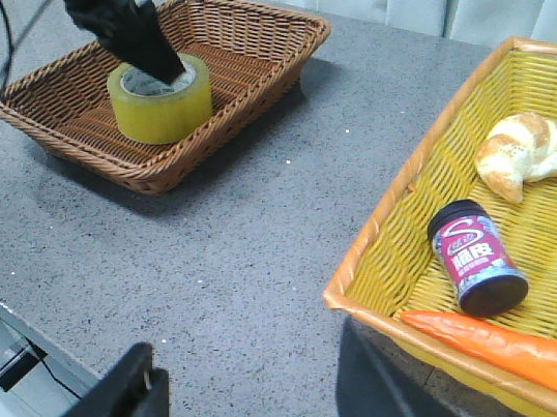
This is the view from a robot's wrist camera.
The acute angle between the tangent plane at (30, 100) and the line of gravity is 19 deg.
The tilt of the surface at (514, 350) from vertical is 69 deg.
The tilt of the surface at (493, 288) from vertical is 7 deg.
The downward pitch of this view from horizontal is 43 deg.
